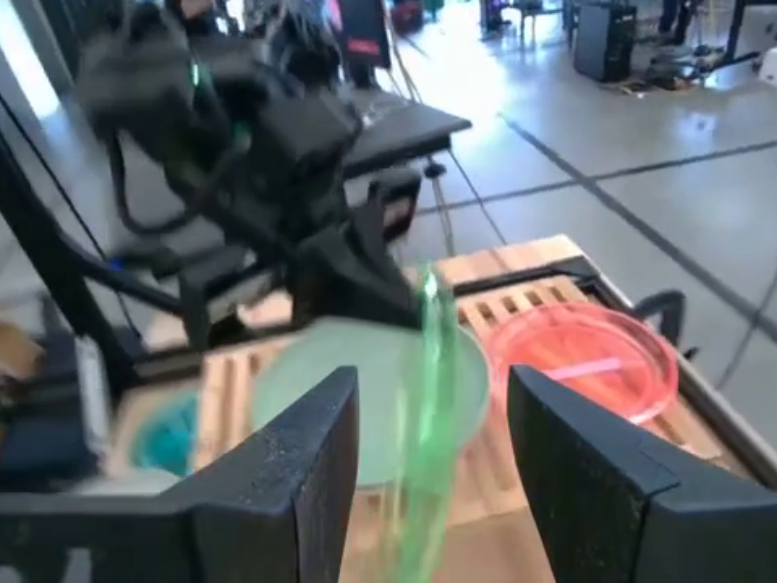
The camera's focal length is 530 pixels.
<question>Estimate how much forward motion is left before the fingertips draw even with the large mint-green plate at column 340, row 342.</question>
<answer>0.353 m</answer>
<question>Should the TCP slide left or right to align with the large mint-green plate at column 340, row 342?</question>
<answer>left</answer>
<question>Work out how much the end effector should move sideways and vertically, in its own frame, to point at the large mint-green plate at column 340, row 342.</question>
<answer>0.056 m to the left / 0.161 m down</answer>
